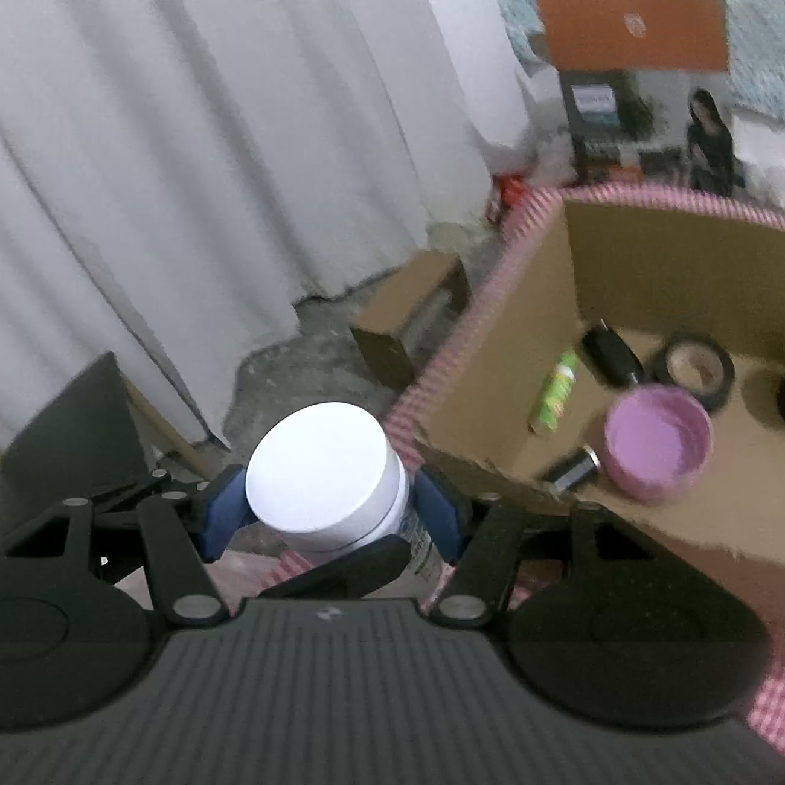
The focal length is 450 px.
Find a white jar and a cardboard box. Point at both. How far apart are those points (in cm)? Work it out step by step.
White jar: at (328, 483), depth ≈ 11.2 cm
Cardboard box: at (656, 271), depth ≈ 25.9 cm
Difference in the image plane ≈ 26.1 cm
Depth difference = 25.9 − 11.2 = 14.7 cm
Total distance = √(difference in the image plane² + depth difference²) = √(26.1² + 14.7²) = 30.0 cm
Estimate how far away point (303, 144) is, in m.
1.144
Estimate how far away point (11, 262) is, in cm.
77.8
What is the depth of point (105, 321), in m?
0.942
